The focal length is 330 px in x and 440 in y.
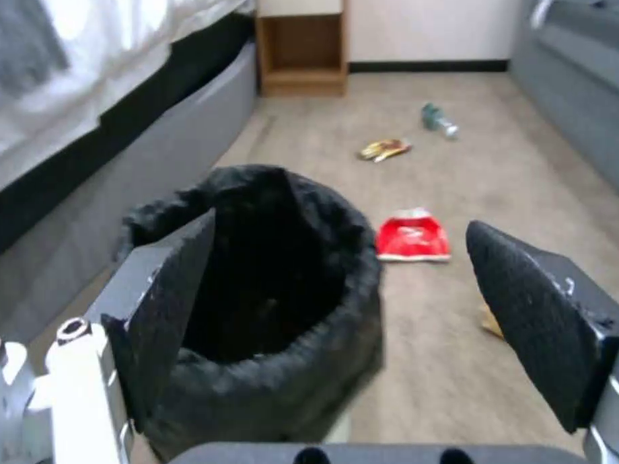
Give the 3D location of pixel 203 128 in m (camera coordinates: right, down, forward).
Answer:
(-0.339, -0.248, 1.046)

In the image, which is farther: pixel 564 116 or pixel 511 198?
pixel 564 116

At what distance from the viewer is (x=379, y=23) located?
5.429 feet

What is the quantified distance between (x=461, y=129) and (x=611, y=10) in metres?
0.457

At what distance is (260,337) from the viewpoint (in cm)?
51.6

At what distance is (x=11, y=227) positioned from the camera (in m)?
0.503

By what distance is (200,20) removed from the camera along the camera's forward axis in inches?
39.48

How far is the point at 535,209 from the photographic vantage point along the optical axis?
85.1cm

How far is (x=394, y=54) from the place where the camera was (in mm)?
1709

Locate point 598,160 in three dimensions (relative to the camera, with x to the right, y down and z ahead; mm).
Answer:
(845, -157, 929)

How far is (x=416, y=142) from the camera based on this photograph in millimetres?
1161

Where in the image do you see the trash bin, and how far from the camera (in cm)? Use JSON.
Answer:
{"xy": [261, 292], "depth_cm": 50.4}

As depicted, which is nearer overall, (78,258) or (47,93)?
(47,93)

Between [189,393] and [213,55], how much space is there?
1084 mm

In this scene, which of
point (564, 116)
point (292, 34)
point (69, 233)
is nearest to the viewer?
point (69, 233)

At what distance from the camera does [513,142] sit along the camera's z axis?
1117mm

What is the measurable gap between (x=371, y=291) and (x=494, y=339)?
418 mm

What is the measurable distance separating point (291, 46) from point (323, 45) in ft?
0.549
